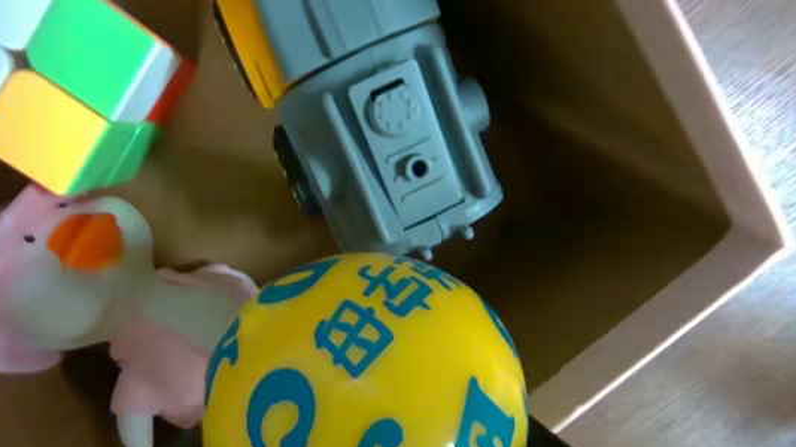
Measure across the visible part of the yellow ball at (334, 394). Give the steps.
Actual size ≈ 5.0 cm
Edges: (207, 394), (525, 394)
Size in the image = 525 - 207 = 318 px
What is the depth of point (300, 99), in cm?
11.6
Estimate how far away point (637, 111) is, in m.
0.112
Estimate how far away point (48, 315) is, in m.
0.139
